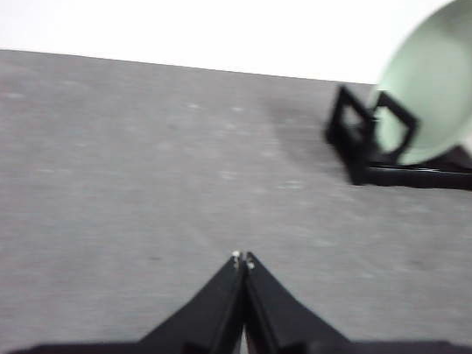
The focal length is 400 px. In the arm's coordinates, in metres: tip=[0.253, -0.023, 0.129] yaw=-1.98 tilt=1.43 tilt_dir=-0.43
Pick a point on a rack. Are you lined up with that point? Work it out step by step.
Rack: pixel (420, 168)
Going straight down, the gripper lands: below the picture
Error right in the picture ≈ 0.219 m
Error up in the picture ≈ 0.309 m
Picture right, in the arm's axes = (cos(yaw), sin(yaw)) = (cos(-1.98), sin(-1.98)) = (-0.398, -0.917)
Picture up, in the arm's axes = (-sin(yaw), cos(yaw)) = (0.917, -0.398)
Move = error right × picture right + error up × picture up = 0.219 × (-0.398, -0.917) + 0.309 × (0.917, -0.398) = (0.196, -0.324) m
Target = tip + move = (0.253, -0.023) + (0.196, -0.324) = (0.449, -0.347) m
Length of the move = √(0.196² + (-0.324)²) = 0.379 m
Lined up (within 0.02 m)? 0.379 ≥ 0.02, so no
